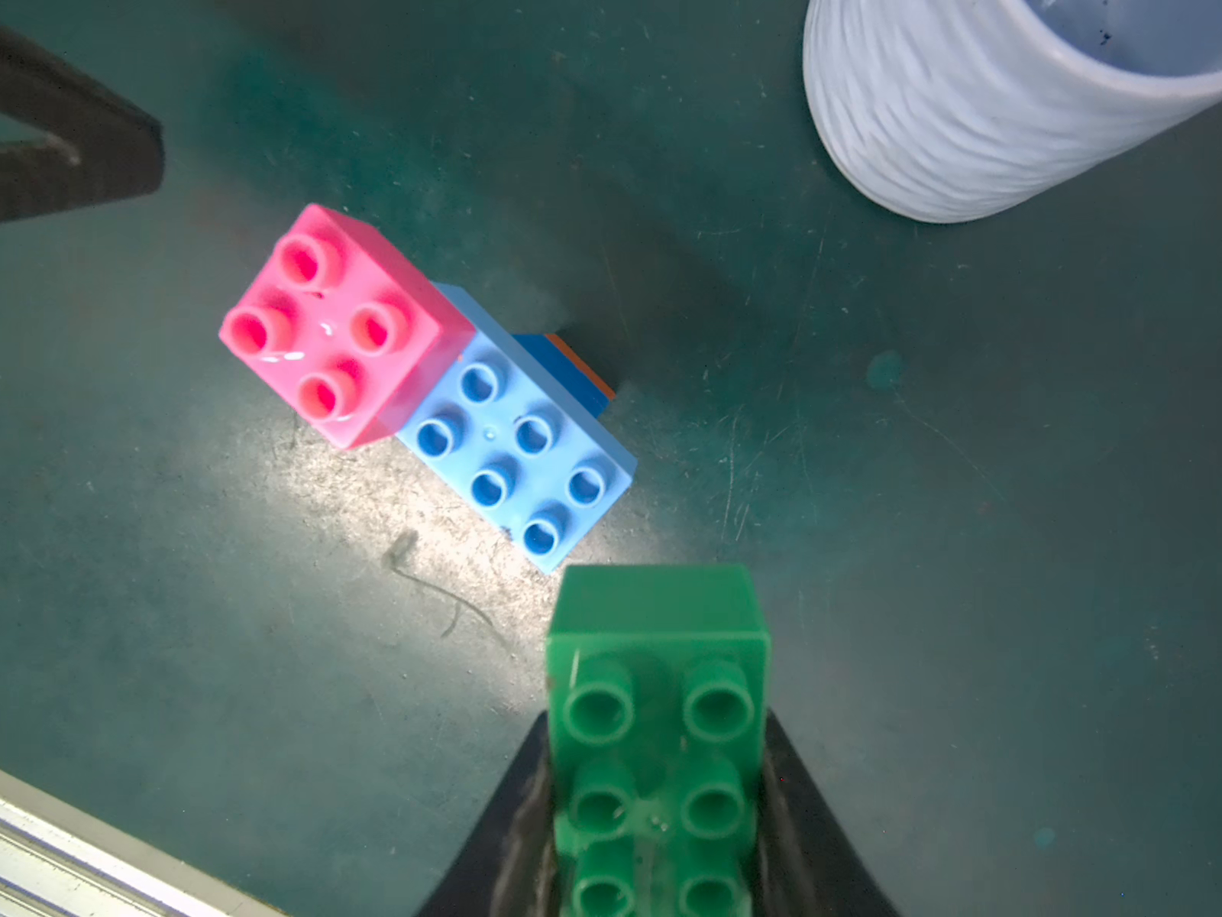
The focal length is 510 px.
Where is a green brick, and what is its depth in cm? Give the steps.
Position in the image: (657, 635)
Endpoints: (551, 741), (763, 741)
Apparent size = 763 - 551 = 212 px
Physical size ≈ 2.9 cm
Depth = focal length × physical size / apparent size = 510 × 2.9 / 212 = 7.0 cm
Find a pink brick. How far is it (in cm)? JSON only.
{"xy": [342, 326], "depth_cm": 10.0}
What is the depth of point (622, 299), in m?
0.194
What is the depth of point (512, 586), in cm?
21.5
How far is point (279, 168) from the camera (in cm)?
19.0
